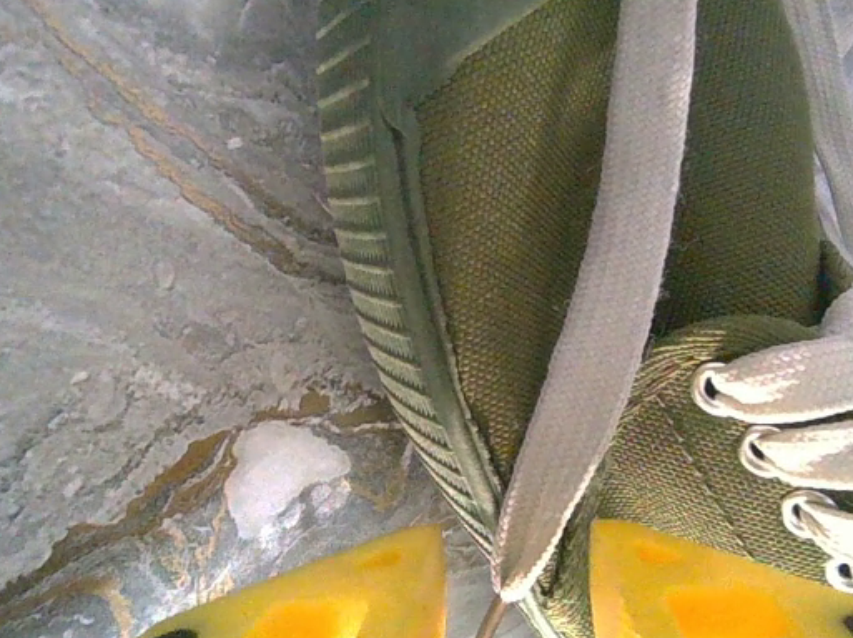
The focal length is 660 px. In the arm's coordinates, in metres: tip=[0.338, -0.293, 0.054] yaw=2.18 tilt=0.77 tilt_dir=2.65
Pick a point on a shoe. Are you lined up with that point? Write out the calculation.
Shoe: pixel (577, 123)
Where the gripper would land, going straight down: (511, 557)
Gap right in the picture ≈ 0.011 m
Gap up in the picture ≈ 0.061 m
Picture right, in the arm's axes = (cos(yaw), sin(yaw)) = (cos(2.18), sin(2.18)) = (-0.572, 0.820)
Picture up, in the arm's axes = (-sin(yaw), cos(yaw)) = (-0.820, -0.572)
Move = gap right × picture right + gap up × picture up = 0.011 × (-0.572, 0.820) + 0.061 × (-0.820, -0.572) = (-0.056, -0.026) m
Goal = tip + move = (0.338, -0.293) + (-0.056, -0.026) = (0.282, -0.319) m
Distance to move = √((-0.056)² + (-0.026)²) = 0.062 m
Lined up (within 0.02 m)? 0.062 ≥ 0.02, so no
